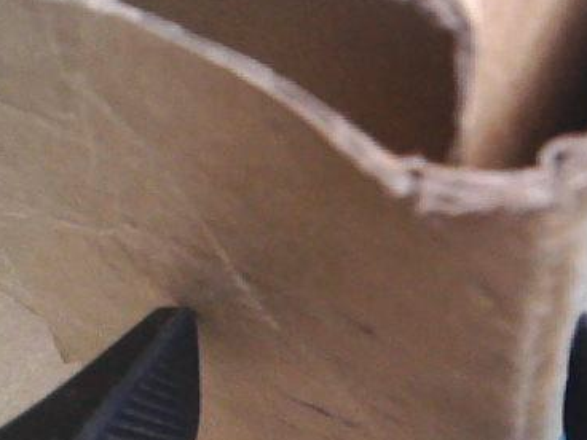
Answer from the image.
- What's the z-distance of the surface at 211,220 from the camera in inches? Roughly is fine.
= 4
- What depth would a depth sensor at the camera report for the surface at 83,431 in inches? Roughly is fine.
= 3
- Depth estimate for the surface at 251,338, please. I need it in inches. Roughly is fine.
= 5
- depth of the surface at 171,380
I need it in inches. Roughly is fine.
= 4
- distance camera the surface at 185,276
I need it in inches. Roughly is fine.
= 5
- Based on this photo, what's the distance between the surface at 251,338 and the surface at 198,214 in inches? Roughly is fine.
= 1
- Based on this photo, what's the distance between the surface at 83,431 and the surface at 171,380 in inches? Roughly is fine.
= 1
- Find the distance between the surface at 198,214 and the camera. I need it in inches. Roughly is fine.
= 4
